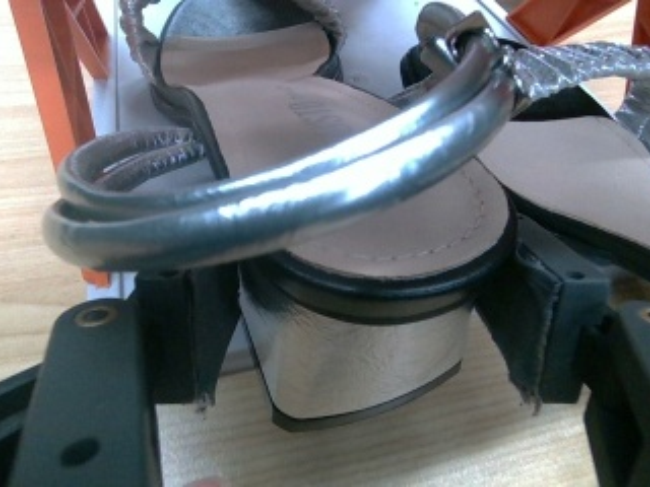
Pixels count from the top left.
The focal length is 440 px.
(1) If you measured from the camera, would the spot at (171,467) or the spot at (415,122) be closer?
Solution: the spot at (415,122)
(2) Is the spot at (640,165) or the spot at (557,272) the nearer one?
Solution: the spot at (557,272)
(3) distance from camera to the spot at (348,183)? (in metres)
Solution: 0.074 metres
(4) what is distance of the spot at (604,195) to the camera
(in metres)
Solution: 0.152 metres
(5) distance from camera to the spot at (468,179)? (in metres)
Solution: 0.096 metres
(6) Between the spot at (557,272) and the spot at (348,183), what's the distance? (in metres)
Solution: 0.038 metres
